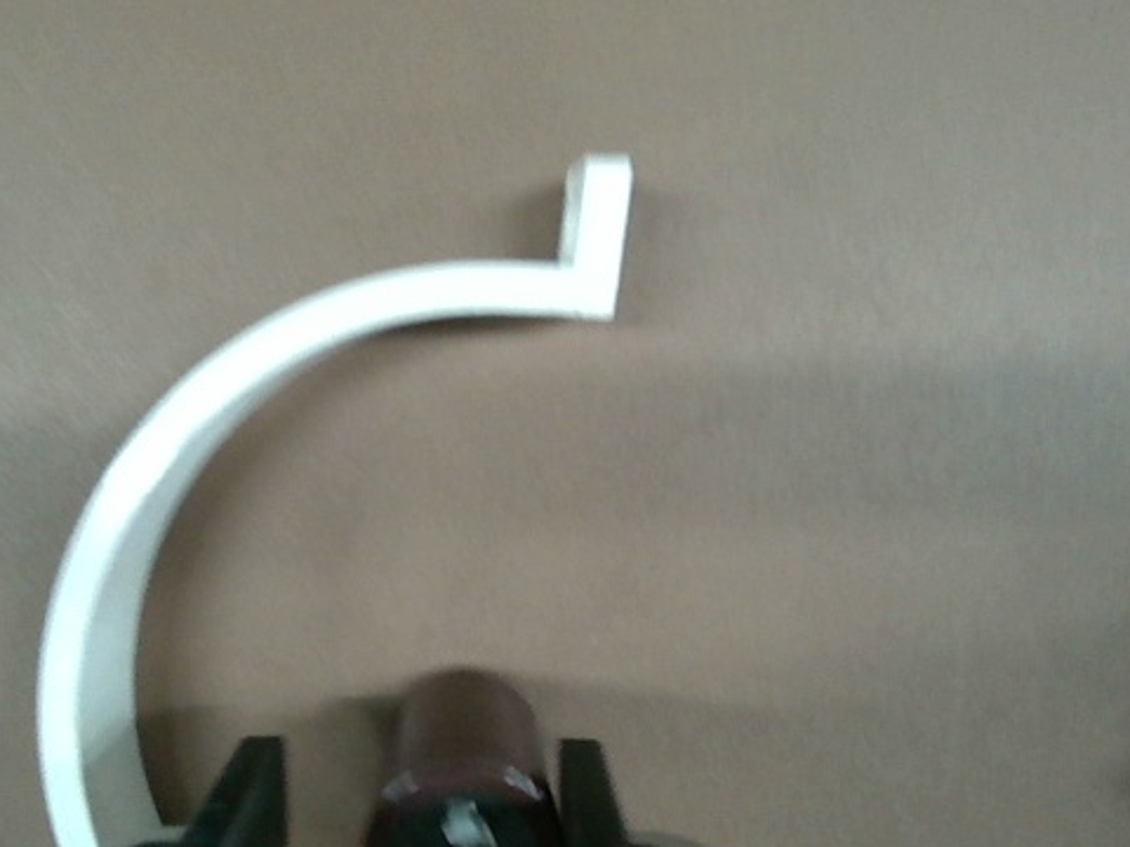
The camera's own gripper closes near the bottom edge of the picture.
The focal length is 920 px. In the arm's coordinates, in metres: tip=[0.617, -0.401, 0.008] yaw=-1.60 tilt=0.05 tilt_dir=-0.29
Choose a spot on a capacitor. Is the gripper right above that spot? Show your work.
Capacitor: at (464, 805)
Going straight down, the gripper lands at: (418, 820)
Gap right in the image ≈ 0.009 m
Gap up in the image ≈ 0.016 m
Image right, in the arm's axes = (cos(yaw), sin(yaw)) = (cos(-1.60), sin(-1.60)) = (-0.029, -1.000)
Image up, in the arm's axes = (-sin(yaw), cos(yaw)) = (1.000, -0.029)
Move = gap right × image right + gap up × image up = 0.009 × (-0.029, -1.000) + 0.016 × (1.000, -0.029) = (0.016, -0.009) m
Goal = tip + move = (0.617, -0.401) + (0.016, -0.009) = (0.633, -0.410) m
Distance to move = √(0.016² + (-0.009)²) = 0.018 m
Lined up (within 0.02 m)? 0.018 < 0.02, so yes
